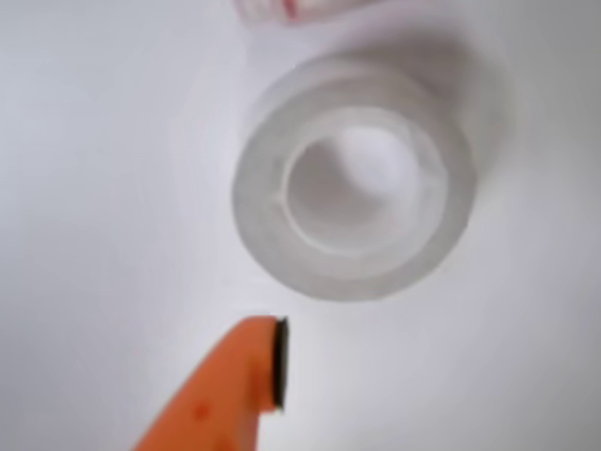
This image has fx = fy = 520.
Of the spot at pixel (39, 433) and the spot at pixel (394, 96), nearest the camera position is the spot at pixel (394, 96).
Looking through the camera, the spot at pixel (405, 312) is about 5 in away.
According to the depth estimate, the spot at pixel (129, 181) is 4 in from the camera.
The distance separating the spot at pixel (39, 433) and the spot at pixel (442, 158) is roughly 5 in.
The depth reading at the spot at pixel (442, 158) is 4 in.
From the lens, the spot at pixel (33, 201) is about 4 in away.
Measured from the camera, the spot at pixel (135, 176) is 4 in away.
